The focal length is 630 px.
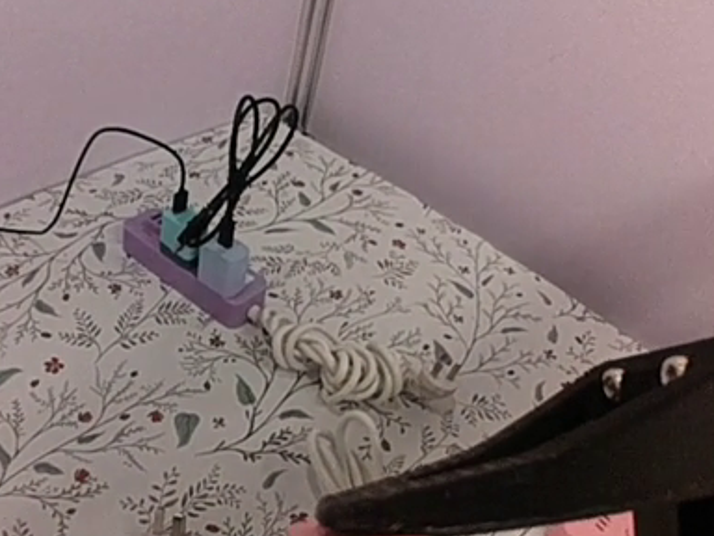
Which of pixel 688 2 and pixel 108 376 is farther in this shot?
pixel 688 2

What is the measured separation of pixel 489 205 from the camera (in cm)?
82.8

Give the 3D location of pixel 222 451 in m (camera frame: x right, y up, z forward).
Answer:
(-0.101, -0.137, 0.455)

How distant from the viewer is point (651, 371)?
0.108 metres

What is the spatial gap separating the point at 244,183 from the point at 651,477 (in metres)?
0.461

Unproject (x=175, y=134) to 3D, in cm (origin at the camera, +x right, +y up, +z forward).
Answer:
(-23.2, 17.4, 78.5)

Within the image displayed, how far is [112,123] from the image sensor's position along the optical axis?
0.689 m

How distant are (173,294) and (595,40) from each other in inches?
20.92

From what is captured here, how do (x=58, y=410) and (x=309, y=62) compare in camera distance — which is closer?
(x=58, y=410)

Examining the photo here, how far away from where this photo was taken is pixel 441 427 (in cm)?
52.5

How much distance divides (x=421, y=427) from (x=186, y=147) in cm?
47.4

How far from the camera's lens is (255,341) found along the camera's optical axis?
0.550 m

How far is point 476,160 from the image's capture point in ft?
2.665

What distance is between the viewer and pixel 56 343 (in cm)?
49.2

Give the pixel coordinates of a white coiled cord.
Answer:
(359, 367)

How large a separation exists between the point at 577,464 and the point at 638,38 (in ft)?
2.214

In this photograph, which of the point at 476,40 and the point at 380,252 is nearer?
the point at 380,252

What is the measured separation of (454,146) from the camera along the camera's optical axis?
82.6cm
